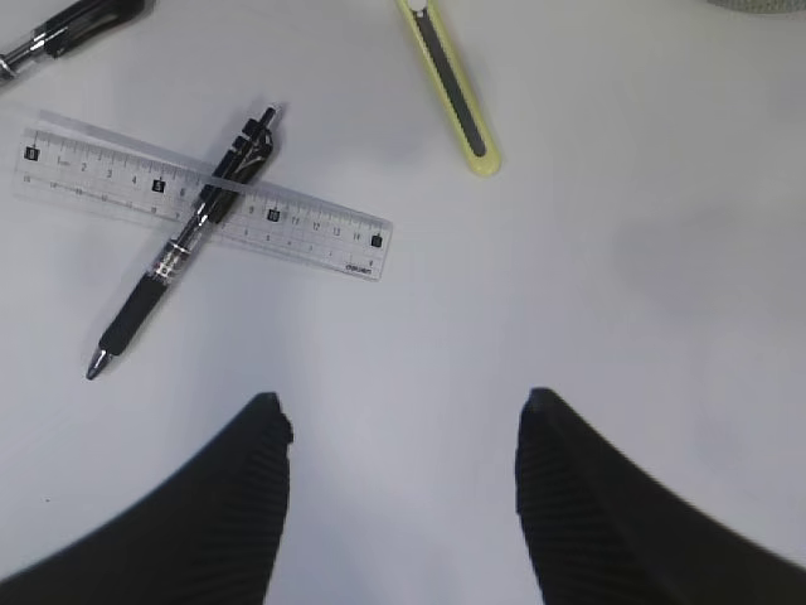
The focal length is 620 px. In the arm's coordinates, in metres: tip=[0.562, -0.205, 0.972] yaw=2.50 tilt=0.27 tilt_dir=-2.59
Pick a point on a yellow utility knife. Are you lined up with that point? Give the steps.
Yellow utility knife: pixel (455, 78)
Where the gripper would land: (354, 265)
Offset right in the image ≈ 0.048 m
Offset up in the image ≈ 0.087 m
Image right, in the arm's axes = (cos(yaw), sin(yaw)) = (cos(2.50), sin(2.50)) = (-0.801, 0.598)
Image up, in the arm's axes = (-sin(yaw), cos(yaw)) = (-0.598, -0.801)
Move = offset right · image right + offset up · image up = 0.048 · (-0.801, 0.598) + 0.087 · (-0.598, -0.801) = (-0.090, -0.041) m
New position = tip + move = (0.562, -0.205) + (-0.090, -0.041) = (0.472, -0.246) m
Length of the move = √((-0.090)² + (-0.041)²) = 0.099 m
Lined up (within 0.02 m)? 0.099 ≥ 0.02, so no
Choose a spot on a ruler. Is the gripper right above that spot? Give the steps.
Ruler: pixel (63, 170)
Where the gripper would land: (354, 265)
Offset right in the image ≈ -0.122 m
Offset up in the image ≈ 0.045 m
Image right, in the arm's axes = (cos(yaw), sin(yaw)) = (cos(2.50), sin(2.50)) = (-0.801, 0.598)
Image up, in the arm's axes = (-sin(yaw), cos(yaw)) = (-0.598, -0.801)
Move = offset right · image right + offset up · image up = -0.122 · (-0.801, 0.598) + 0.045 · (-0.598, -0.801) = (0.071, -0.109) m
New position = tip + move = (0.562, -0.205) + (0.071, -0.109) = (0.633, -0.314) m
Length of the move = √(0.071² + (-0.109)²) = 0.130 m
Lined up (within 0.02 m)? 0.130 ≥ 0.02, so no
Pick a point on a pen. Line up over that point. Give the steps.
Pen: pixel (247, 156)
Where the gripper would land: (354, 265)
Offset right in the image ≈ -0.048 m
Offset up in the image ≈ 0.051 m
Image right, in the arm's axes = (cos(yaw), sin(yaw)) = (cos(2.50), sin(2.50)) = (-0.801, 0.598)
Image up, in the arm's axes = (-sin(yaw), cos(yaw)) = (-0.598, -0.801)
Move = offset right · image right + offset up · image up = -0.048 · (-0.801, 0.598) + 0.051 · (-0.598, -0.801) = (0.008, -0.070) m
New position = tip + move = (0.562, -0.205) + (0.008, -0.070) = (0.570, -0.275) m
Length of the move = √(0.008² + (-0.070)²) = 0.070 m
Lined up already (within 0.02 m)? 0.070 ≥ 0.02, so no
